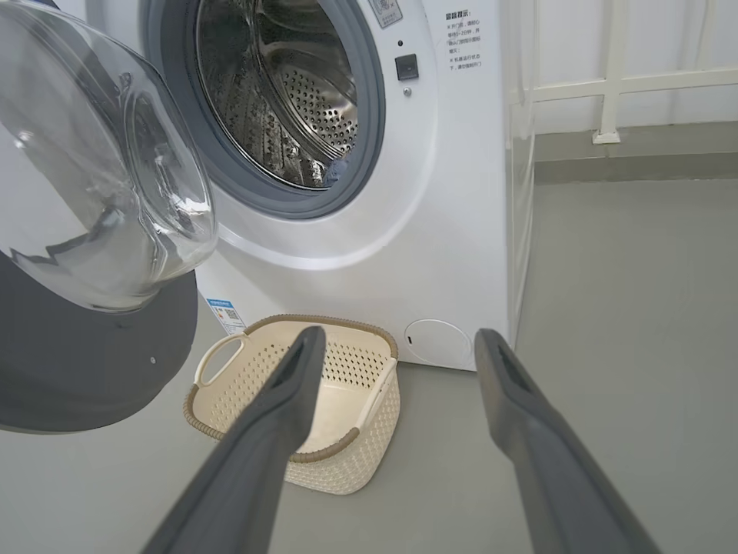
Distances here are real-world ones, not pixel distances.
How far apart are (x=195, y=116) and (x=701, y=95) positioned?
1204 mm

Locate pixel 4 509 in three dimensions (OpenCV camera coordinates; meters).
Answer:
(-0.600, 0.383, 0.612)

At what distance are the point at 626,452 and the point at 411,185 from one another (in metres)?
0.415

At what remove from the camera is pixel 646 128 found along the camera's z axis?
1.006 meters

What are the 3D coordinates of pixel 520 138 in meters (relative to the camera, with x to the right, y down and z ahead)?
(0.185, -0.169, 0.448)

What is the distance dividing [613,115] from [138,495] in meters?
1.274

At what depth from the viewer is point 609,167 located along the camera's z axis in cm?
93.9

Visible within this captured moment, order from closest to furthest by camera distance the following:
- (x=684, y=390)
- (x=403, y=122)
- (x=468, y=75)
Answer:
(x=468, y=75), (x=403, y=122), (x=684, y=390)

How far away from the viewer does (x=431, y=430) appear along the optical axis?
1.747 feet

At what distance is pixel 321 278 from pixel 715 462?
544mm

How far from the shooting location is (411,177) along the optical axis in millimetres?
433

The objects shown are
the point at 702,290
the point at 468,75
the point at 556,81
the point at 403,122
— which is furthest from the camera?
the point at 556,81

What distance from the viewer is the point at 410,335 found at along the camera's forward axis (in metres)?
0.573

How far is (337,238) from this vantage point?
53.8cm

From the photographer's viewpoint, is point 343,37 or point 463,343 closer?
point 343,37

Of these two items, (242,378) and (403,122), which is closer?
(403,122)

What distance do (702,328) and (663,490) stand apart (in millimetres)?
296

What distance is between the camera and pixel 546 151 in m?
1.003

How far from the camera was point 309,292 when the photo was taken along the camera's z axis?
607 millimetres

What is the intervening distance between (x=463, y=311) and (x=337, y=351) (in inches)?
8.54

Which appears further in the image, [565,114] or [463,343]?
[565,114]

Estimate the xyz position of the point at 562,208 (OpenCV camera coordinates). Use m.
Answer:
(0.499, -0.178, 0.949)

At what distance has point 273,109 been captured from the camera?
704 mm
